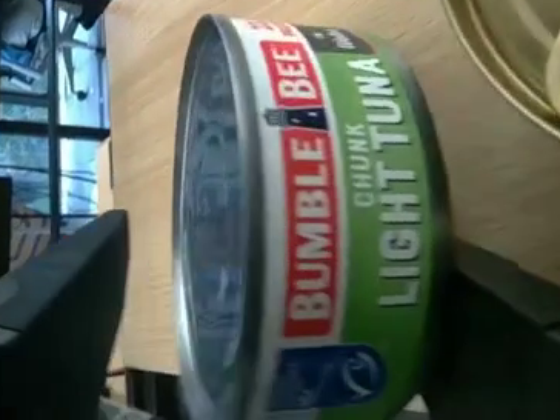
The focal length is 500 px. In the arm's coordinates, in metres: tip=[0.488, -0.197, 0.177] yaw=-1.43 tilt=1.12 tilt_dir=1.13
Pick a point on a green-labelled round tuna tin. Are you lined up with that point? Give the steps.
Green-labelled round tuna tin: at (323, 220)
Spot straight below the gripper: (256, 228)
Error right in the image ≈ 0.037 m
Error up in the image ≈ 0.001 m
Image right, in the arm's axes = (cos(yaw), sin(yaw)) = (cos(-1.43), sin(-1.43)) = (0.140, -0.990)
Image up, in the arm's axes = (-sin(yaw), cos(yaw)) = (0.990, 0.140)
Move = error right × image right + error up × image up = 0.037 × (0.140, -0.990) + 0.001 × (0.990, 0.140) = (0.006, -0.036) m
Goal = tip + move = (0.488, -0.197) + (0.006, -0.036) = (0.494, -0.233) m
Distance to move = √(0.006² + (-0.036)²) = 0.036 m
Lined up (within 0.02 m)? 0.036 ≥ 0.02, so no
